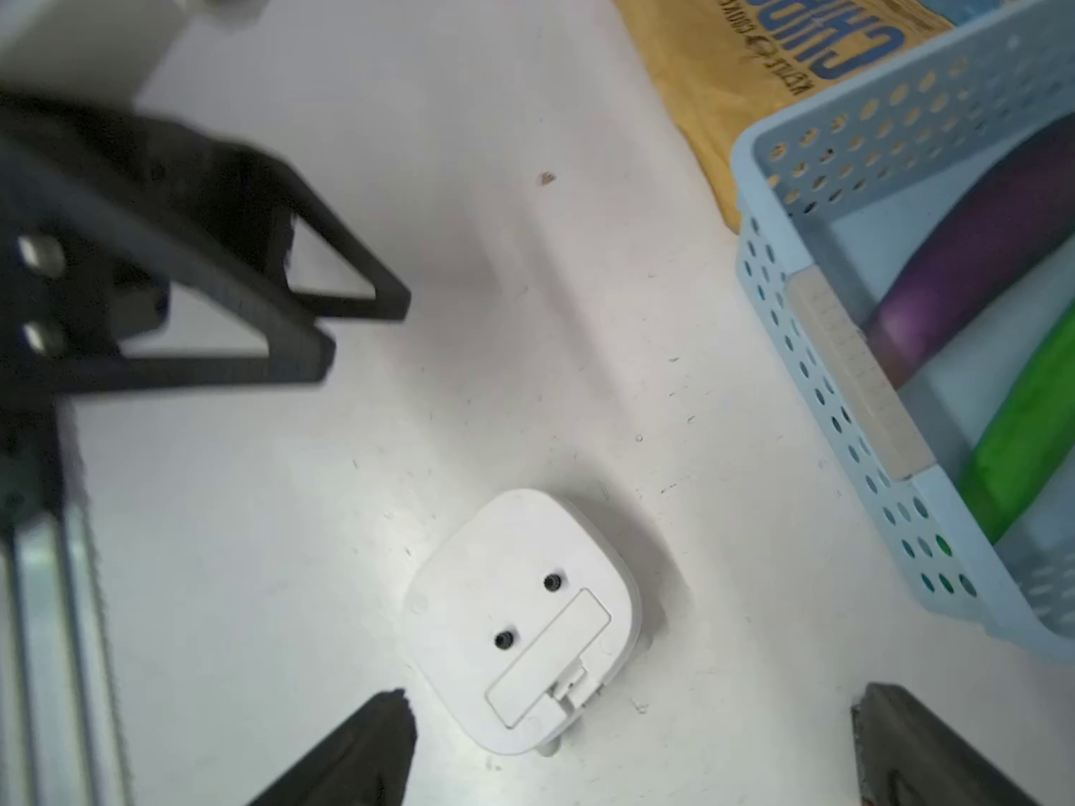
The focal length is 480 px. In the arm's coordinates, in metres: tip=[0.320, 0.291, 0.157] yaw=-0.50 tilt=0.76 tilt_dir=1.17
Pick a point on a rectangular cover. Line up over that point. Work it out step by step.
Rectangular cover: at (548, 656)
Spot straight below the gripper: (620, 637)
Error right in the picture ≈ -0.029 m
Error up in the picture ≈ -0.007 m
Picture right, in the arm's axes = (cos(yaw), sin(yaw)) = (cos(-0.50), sin(-0.50)) = (0.878, -0.479)
Picture up, in the arm's axes = (-sin(yaw), cos(yaw)) = (0.479, 0.878)
Move = error right × picture right + error up × picture up = -0.029 × (0.878, -0.479) + (-0.007) × (0.479, 0.878) = (-0.029, 0.008) m
New position = tip + move = (0.320, 0.291) + (-0.029, 0.008) = (0.291, 0.299) m
Length of the move = √((-0.029)² + 0.008²) = 0.030 m
Lined up already (within 0.02 m)? 0.030 ≥ 0.02, so no
